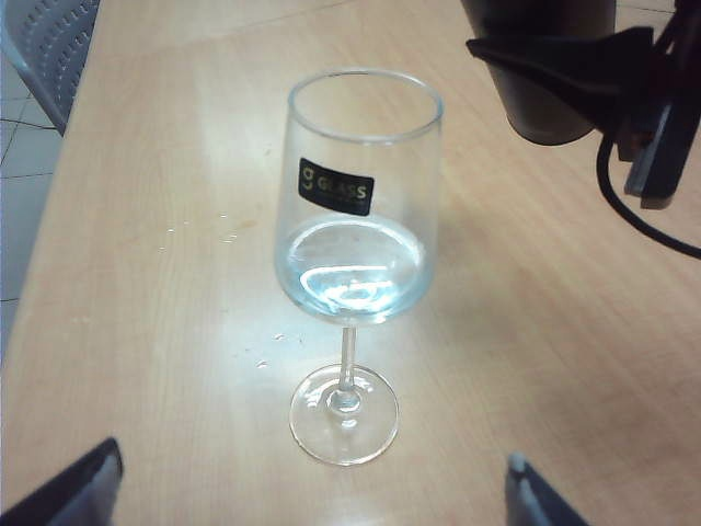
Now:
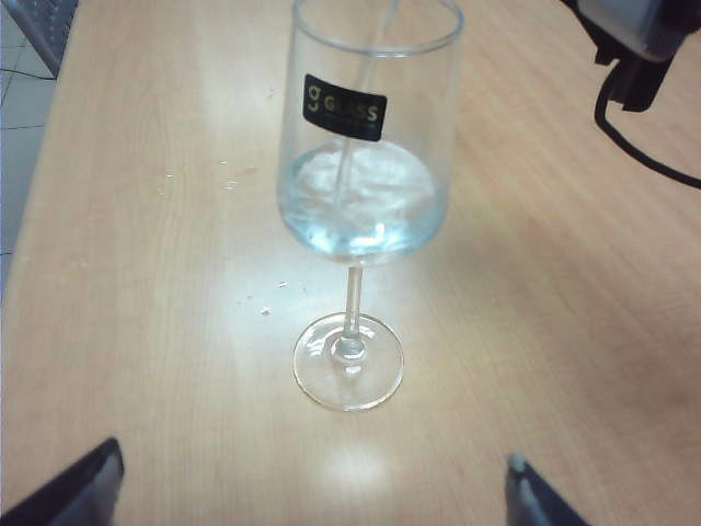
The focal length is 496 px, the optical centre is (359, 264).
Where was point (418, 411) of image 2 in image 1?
[414, 464]
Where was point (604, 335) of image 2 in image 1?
[594, 385]
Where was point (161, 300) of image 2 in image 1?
[160, 354]
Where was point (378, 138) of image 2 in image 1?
[367, 213]
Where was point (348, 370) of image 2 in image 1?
[344, 424]
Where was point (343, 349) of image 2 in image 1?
[338, 401]
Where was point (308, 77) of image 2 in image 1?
[302, 160]
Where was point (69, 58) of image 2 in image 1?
[75, 119]
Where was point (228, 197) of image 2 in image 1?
[227, 251]
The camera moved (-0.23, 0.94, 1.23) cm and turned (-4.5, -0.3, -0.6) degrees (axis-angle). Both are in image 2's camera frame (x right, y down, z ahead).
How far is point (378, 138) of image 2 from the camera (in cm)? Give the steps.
In image 1: (367, 213)
Lens distortion: small
Corrected for the turn = (367, 213) rotated by (4.5, 0.3, 0.6) degrees = (370, 173)
Shift in y = 173 - 138 = 35 px
Pixels from centre = 173 - 264 = -91 px
Depth = (focal length * move down - pixels from centre * move ahead) / shift = (496 * 0.94 - (-91) * 1.23) / 35 = (466.24 - (-111.93)) / 35 = 578.17 / 35 = 16.5 cm
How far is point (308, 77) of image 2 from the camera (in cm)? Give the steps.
In image 1: (302, 160)
Lens distortion: small
Corrected for the turn = (302, 160) rotated by (4.5, 0.3, 0.6) degrees = (305, 118)
Shift in y = 118 - 77 = 41 px
Pixels from centre = 118 - 264 = -146 px
Depth = (focal length * move down - pixels from centre * move ahead) / shift = (496 * 0.94 - (-146) * 1.23) / 41 = (466.24 - (-179.58)) / 41 = 645.82 / 41 = 15.8 cm
